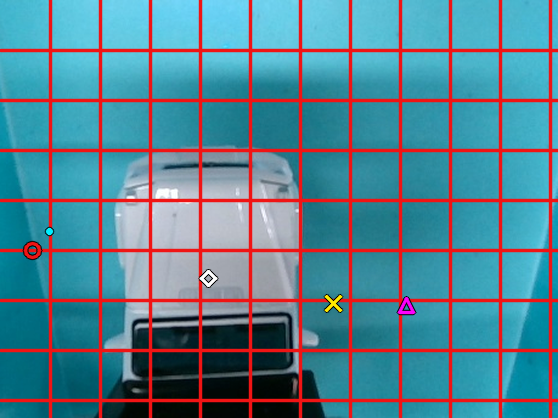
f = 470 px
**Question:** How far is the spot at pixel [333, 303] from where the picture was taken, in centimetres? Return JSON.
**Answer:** {"estimate_cm": 21.1}

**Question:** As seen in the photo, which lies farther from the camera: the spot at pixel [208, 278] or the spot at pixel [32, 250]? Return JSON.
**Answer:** {"estimate": "spot at pixel [32, 250]"}

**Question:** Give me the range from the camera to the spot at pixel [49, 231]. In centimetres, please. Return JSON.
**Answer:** {"estimate_cm": 18.8}

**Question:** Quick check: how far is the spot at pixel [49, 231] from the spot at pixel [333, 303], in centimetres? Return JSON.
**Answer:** {"estimate_cm": 12.5}

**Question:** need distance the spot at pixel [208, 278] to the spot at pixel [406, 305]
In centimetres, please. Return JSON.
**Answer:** {"estimate_cm": 12.4}

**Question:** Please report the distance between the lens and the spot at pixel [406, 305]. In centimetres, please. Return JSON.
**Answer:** {"estimate_cm": 21.4}

